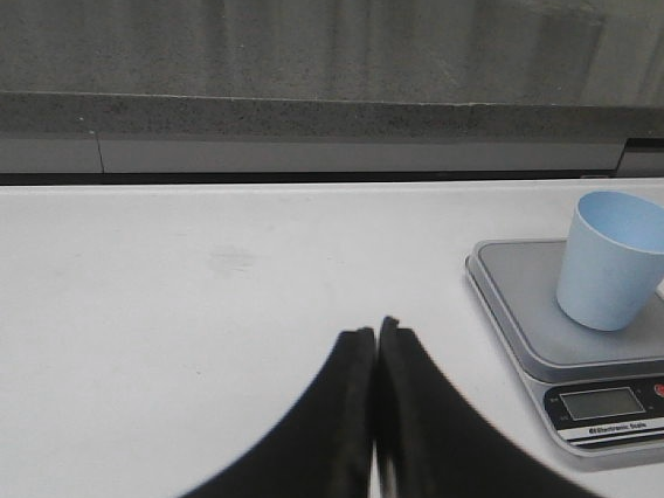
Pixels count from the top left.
Query: On the screen, which way vertically is the cup from the scale @ (633, 388)? Up or down?
a. down b. up
Result: b. up
Query: Should the cup be slid right or left to be centred horizontally, assuming the camera doesn't move?
a. right b. left
Result: b. left
